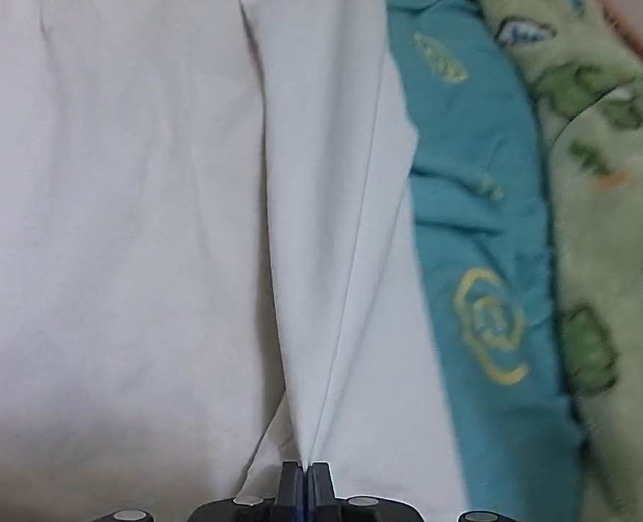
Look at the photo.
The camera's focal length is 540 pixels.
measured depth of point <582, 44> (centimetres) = 60.0
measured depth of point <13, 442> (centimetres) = 12.9
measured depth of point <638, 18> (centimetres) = 85.7
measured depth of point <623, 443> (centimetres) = 34.1
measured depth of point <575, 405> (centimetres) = 37.6
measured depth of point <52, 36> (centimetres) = 20.4
